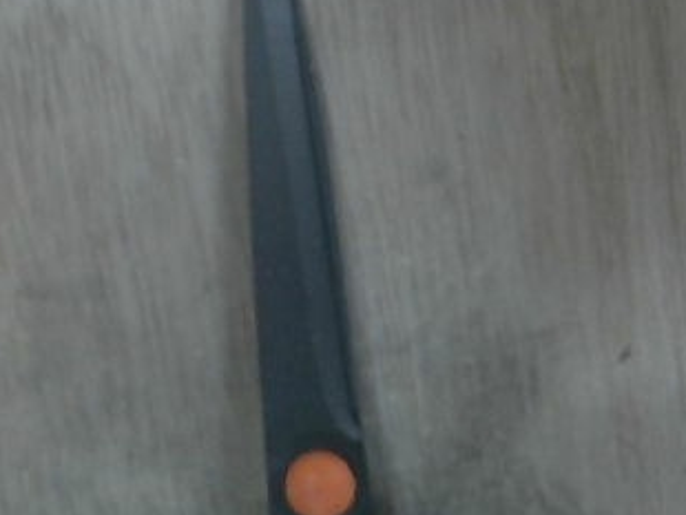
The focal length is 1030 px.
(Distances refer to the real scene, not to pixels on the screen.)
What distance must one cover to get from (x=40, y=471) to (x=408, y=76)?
0.254 ft

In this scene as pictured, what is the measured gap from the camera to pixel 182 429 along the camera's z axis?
14.7 centimetres

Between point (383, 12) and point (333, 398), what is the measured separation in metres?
0.06

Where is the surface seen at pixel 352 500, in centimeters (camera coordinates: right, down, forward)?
(0.1, 3.4, 14.5)

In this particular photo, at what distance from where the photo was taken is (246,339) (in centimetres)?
14.8

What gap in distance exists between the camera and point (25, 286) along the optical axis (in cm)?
14.1

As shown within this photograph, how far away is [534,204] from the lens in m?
0.15

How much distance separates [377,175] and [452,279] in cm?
1.9

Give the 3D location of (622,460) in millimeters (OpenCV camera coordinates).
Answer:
(43, 31, 162)

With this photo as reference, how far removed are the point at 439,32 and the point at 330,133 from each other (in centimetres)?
2.1

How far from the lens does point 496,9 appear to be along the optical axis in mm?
149

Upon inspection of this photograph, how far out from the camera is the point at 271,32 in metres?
0.14

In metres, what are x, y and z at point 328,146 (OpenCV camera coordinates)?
(-0.002, -0.016, 0.147)

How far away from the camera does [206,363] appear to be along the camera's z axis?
5.79 inches

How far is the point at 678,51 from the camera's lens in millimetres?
154

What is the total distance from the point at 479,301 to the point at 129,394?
0.174 ft

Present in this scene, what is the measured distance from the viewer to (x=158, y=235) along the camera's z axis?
144 millimetres

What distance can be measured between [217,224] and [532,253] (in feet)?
0.15
